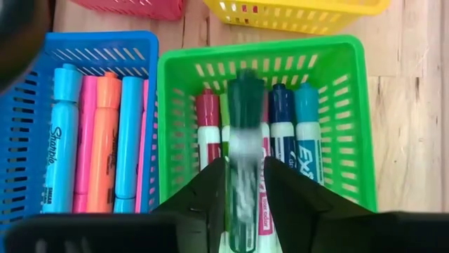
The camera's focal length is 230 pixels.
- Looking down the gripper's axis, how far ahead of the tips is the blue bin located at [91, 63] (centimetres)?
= 7.6
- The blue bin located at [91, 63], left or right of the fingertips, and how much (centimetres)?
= 11.0 to the left
